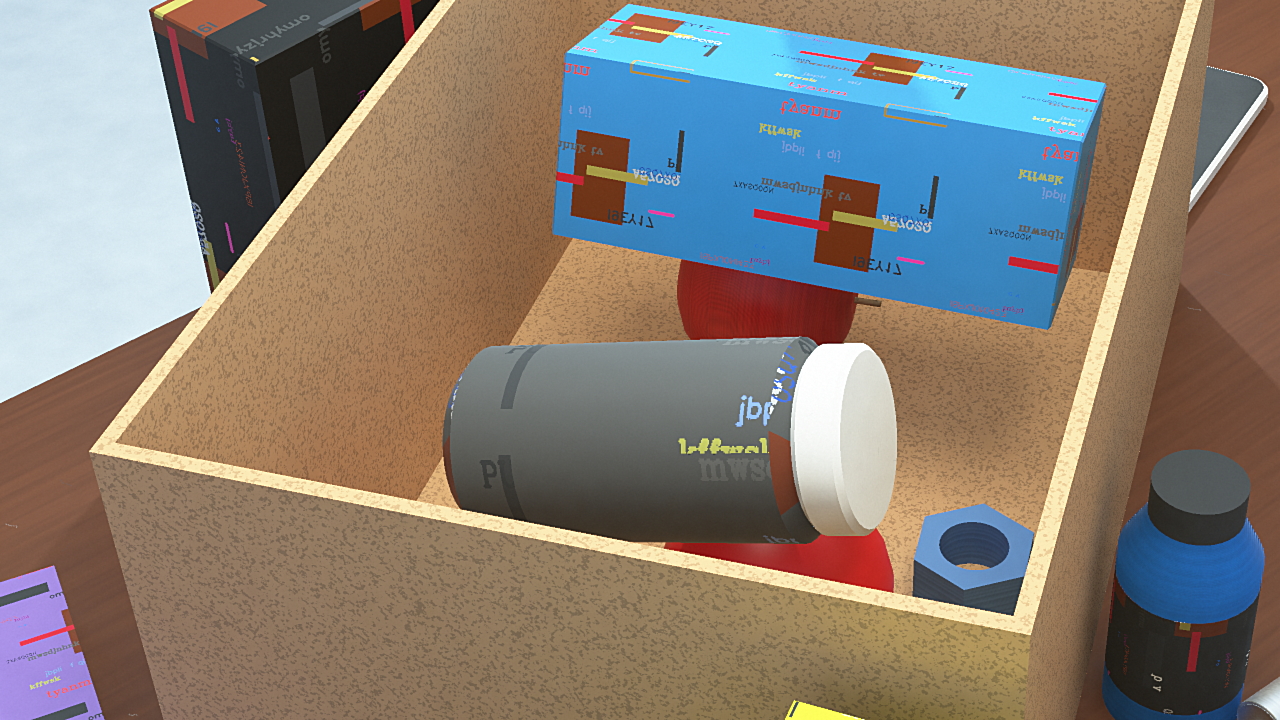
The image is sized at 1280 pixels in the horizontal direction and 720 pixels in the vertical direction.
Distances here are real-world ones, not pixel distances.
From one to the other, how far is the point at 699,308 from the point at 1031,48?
0.552 ft

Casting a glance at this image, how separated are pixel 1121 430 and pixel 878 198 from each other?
113 mm

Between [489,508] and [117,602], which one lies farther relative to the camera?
[117,602]

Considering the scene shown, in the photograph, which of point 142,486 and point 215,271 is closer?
point 142,486

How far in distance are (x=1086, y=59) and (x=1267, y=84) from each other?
207 millimetres

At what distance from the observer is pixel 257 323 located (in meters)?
0.68

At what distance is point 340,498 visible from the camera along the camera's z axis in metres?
0.59

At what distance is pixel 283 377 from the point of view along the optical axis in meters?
0.71

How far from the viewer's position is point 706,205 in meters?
0.78

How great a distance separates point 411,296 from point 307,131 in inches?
2.84

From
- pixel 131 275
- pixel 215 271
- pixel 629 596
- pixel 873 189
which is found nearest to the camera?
pixel 629 596

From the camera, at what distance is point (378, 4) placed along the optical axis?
80.8 cm

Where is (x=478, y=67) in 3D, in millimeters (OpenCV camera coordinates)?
(-60, -109, 825)

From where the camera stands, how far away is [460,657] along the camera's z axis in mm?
613

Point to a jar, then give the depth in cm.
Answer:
(676, 439), 64.9 cm

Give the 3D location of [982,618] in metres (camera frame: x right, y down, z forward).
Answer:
(0.084, 0.063, 0.543)

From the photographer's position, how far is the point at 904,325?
2.963ft

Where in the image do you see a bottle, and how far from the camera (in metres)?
(1184, 595), 0.686 metres

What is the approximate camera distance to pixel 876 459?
0.66 metres
